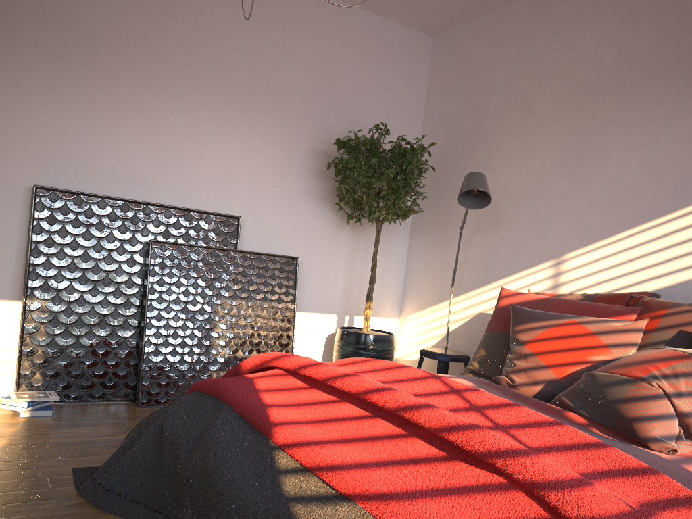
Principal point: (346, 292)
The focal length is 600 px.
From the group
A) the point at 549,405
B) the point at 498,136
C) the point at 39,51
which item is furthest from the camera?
the point at 498,136

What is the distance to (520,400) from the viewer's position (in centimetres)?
238

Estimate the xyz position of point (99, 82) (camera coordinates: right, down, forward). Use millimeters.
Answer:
(-1475, -1259, 3583)

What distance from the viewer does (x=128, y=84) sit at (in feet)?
12.0

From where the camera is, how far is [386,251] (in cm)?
479

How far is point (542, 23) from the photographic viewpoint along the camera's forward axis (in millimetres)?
3870

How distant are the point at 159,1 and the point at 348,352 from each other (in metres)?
2.55

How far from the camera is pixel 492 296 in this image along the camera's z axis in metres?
4.06

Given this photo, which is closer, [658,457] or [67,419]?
[658,457]

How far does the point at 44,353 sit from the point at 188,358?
32.0 inches

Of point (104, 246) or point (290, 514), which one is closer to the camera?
point (290, 514)

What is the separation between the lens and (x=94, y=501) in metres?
2.19

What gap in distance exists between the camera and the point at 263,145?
4162 millimetres

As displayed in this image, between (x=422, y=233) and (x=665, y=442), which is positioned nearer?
(x=665, y=442)

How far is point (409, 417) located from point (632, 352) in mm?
1501

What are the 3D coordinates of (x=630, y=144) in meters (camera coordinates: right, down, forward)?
(1.56, -0.81, 3.28)

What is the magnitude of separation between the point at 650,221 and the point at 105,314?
10.3 feet

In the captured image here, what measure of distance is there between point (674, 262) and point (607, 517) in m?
2.32

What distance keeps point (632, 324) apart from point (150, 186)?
9.44 feet

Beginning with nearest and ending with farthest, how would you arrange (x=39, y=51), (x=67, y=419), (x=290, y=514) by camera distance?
(x=290, y=514), (x=67, y=419), (x=39, y=51)

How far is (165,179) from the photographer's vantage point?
12.6 ft

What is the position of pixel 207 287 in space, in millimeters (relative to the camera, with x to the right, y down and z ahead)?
(-889, -31, 3850)

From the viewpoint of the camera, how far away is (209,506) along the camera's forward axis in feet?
5.80
